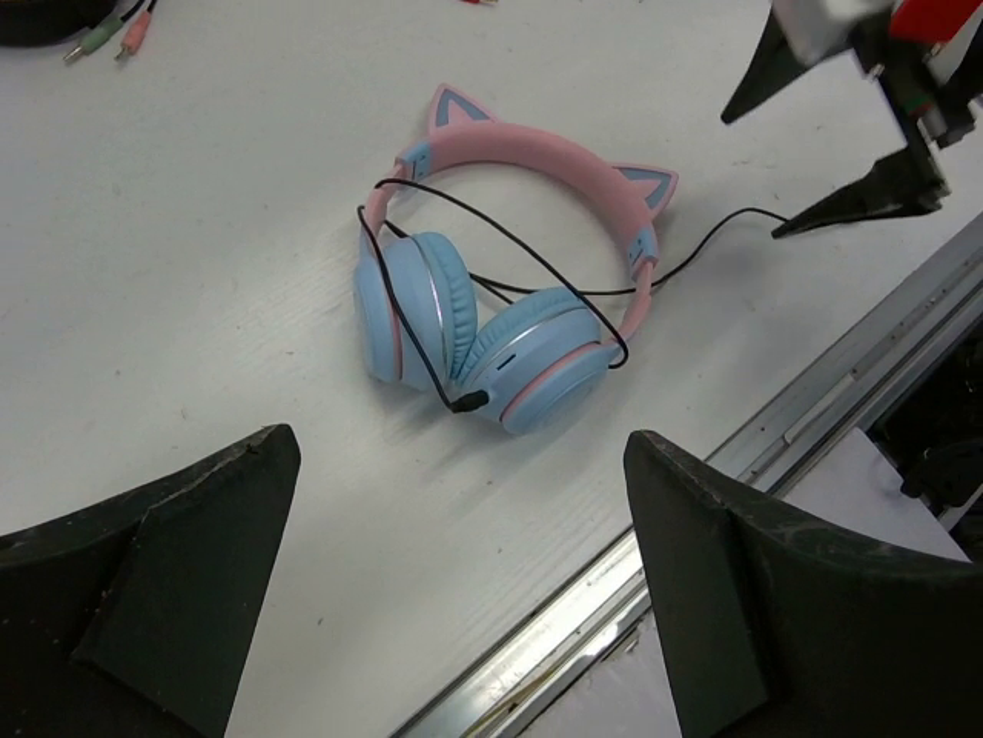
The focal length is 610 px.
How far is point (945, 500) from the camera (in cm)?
38.1
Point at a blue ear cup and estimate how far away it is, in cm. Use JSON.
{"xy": [538, 357], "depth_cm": 29.3}
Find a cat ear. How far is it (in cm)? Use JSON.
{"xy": [452, 108], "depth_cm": 39.7}
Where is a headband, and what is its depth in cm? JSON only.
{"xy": [625, 192], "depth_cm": 38.8}
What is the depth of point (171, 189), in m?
0.38
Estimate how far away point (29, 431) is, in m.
0.32
